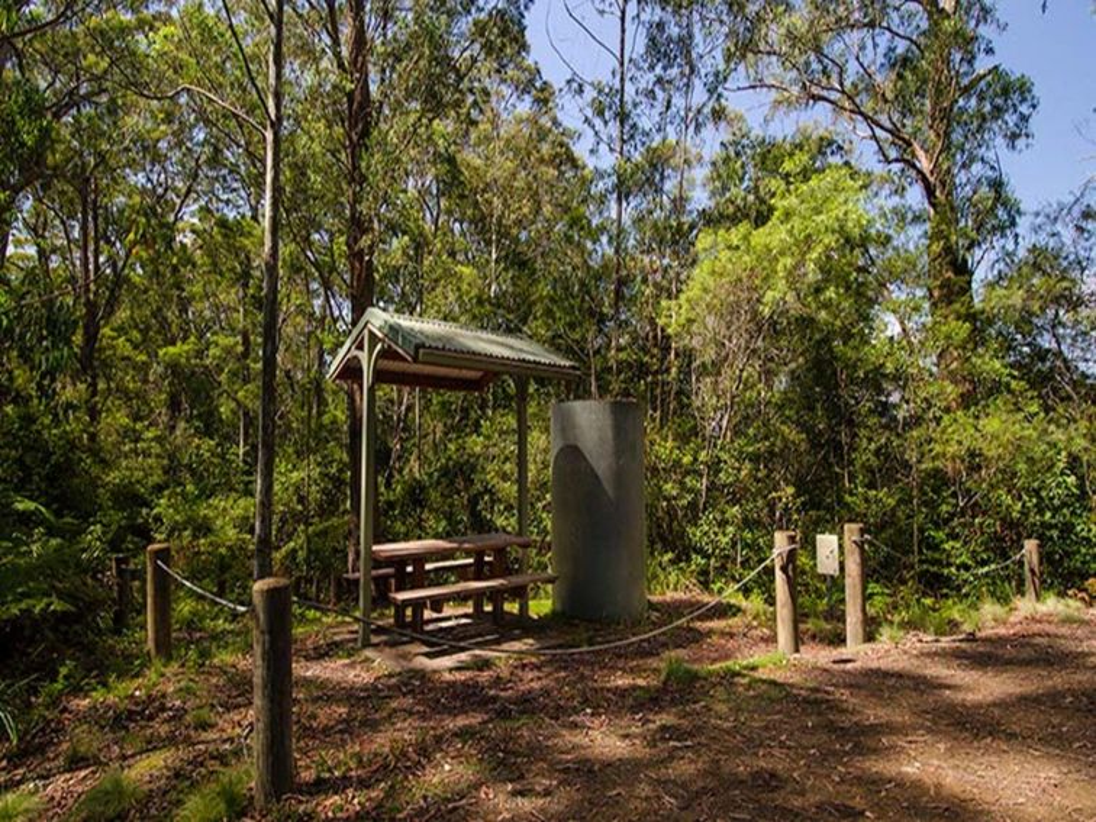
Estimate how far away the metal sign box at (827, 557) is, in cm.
515.6
